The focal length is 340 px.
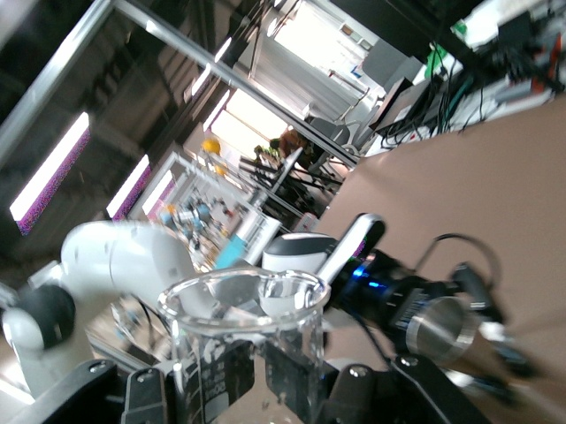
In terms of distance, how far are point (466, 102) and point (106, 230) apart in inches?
34.74

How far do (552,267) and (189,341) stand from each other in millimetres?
467

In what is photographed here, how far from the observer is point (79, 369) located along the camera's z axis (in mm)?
99

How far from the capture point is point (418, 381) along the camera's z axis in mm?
93

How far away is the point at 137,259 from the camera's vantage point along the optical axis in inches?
17.73

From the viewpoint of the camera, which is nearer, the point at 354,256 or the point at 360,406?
the point at 360,406

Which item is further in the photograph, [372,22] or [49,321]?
[372,22]

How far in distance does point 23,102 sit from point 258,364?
149.5cm

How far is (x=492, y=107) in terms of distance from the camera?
75.0 centimetres

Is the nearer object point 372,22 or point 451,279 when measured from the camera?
point 451,279

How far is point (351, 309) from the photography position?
13.44 inches

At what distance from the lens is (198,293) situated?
4.82 inches

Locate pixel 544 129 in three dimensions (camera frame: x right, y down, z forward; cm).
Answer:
(42.8, -13.9, 56.0)

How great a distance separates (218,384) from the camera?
0.306ft

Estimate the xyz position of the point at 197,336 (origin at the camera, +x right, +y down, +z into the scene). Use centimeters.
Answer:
(-2.4, 3.4, 9.4)

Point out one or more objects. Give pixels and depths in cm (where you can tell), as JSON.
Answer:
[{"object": "metal cup", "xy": [439, 329], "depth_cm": 28.0}, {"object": "glass beaker", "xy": [243, 340]}]

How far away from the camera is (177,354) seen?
100 millimetres

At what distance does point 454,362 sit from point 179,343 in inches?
11.78
